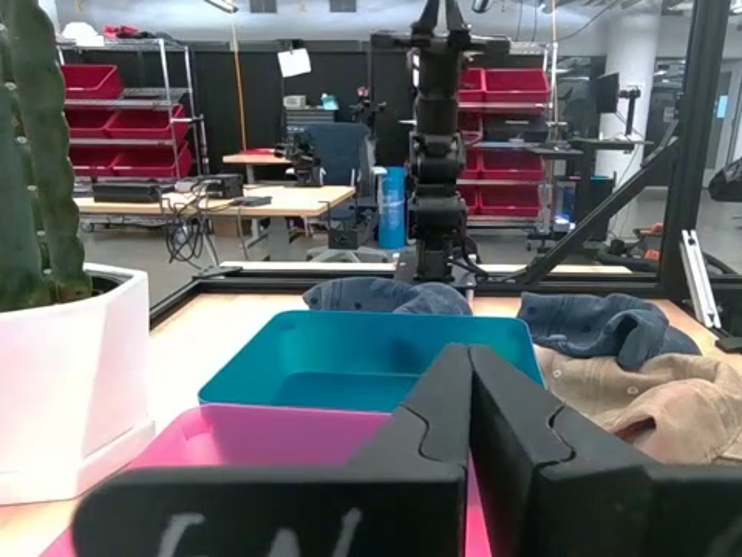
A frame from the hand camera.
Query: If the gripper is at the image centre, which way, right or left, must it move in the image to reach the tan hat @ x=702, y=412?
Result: right
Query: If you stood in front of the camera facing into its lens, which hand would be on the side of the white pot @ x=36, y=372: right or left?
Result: right
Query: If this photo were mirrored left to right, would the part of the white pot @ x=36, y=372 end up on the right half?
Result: yes
